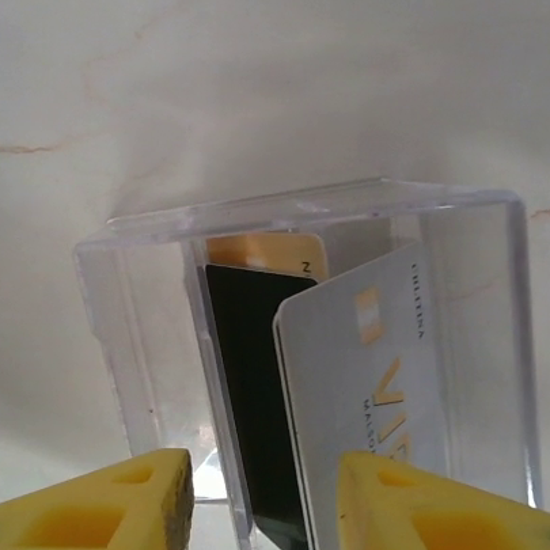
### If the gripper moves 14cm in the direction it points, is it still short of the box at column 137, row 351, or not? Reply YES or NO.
NO.

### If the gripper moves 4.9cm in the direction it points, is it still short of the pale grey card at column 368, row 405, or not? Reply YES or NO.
NO.

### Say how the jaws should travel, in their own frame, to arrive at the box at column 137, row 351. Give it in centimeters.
4.4cm to the left / 3.3cm down / 8.7cm forward.

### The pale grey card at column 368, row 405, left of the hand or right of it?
Right.

